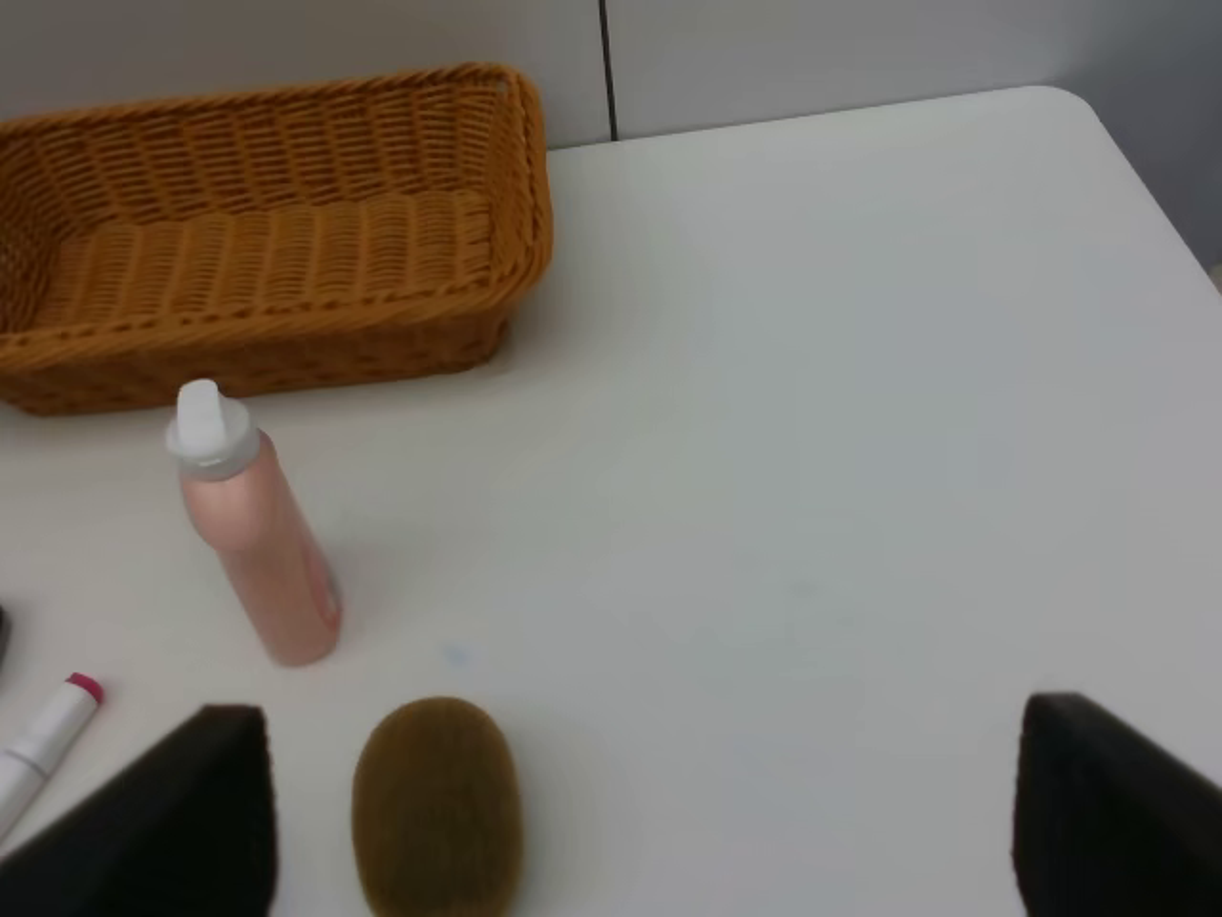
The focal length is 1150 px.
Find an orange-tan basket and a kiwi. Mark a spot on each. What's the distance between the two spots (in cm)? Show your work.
Orange-tan basket: at (251, 346), depth ≈ 49.3 cm
Kiwi: at (434, 803), depth ≈ 36.6 cm
Difference in the image plane ≈ 18.5 cm
Depth difference = 49.3 − 36.6 = 12.7 cm
Straight-line distance = √(difference in the image plane² + depth difference²) = √(18.5² + 12.7²) = 22.4 cm
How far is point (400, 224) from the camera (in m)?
0.620
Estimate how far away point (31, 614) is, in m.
0.472
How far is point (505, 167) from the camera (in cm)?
58.6
